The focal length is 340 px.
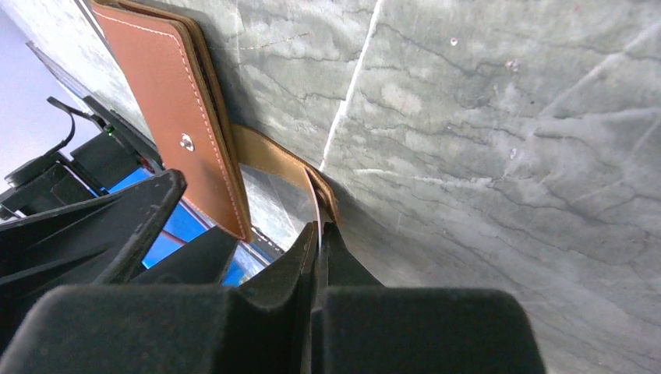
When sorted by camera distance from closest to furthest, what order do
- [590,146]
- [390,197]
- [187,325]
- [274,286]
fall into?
[187,325], [590,146], [274,286], [390,197]

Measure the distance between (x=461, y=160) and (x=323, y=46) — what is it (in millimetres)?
42

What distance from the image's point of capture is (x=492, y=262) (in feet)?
0.309

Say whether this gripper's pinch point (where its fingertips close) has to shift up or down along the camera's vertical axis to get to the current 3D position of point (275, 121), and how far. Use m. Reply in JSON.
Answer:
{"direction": "up", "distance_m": 0.043}

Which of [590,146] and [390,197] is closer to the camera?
[590,146]

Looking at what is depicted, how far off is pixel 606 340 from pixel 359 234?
0.283 feet

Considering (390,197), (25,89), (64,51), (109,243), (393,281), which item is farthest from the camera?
(25,89)

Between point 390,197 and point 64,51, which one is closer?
point 390,197

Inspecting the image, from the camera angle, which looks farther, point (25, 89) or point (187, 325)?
point (25, 89)

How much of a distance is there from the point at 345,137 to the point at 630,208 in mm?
67

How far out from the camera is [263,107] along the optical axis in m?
0.124

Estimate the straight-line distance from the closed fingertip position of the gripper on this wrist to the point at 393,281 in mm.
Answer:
43

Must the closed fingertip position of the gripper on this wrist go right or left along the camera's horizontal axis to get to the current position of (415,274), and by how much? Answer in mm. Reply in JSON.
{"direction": "right", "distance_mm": 37}

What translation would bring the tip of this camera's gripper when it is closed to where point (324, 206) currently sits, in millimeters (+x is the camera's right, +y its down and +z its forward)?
(1, -10, -10)

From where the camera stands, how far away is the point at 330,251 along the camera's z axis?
0.340ft

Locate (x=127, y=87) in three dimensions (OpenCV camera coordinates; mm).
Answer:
(-165, -77, 264)

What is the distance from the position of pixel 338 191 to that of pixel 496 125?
0.244ft

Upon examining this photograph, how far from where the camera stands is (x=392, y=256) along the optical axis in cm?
13.7

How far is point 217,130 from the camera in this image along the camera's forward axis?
0.428 ft

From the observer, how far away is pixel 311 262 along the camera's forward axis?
0.097m

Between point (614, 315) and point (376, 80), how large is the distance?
0.076m

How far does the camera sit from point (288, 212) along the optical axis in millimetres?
196

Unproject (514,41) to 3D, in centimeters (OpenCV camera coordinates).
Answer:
(2.7, -2.2, 5.1)

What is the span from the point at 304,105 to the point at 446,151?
1.87 inches

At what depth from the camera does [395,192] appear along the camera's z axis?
103 mm

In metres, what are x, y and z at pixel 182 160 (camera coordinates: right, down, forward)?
(-0.078, -0.012, 0.170)

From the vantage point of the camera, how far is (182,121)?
14.3 cm
